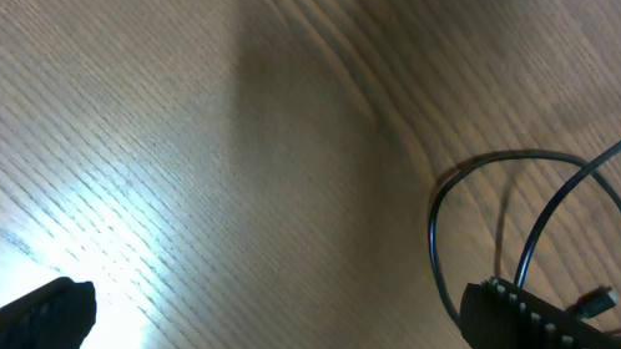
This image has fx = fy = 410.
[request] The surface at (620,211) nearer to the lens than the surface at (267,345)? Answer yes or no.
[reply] No
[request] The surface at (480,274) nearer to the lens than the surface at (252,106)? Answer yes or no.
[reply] No
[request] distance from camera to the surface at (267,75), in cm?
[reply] 22.8 cm
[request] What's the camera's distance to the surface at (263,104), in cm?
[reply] 23.0 cm
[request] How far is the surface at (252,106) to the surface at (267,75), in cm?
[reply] 2.0 cm
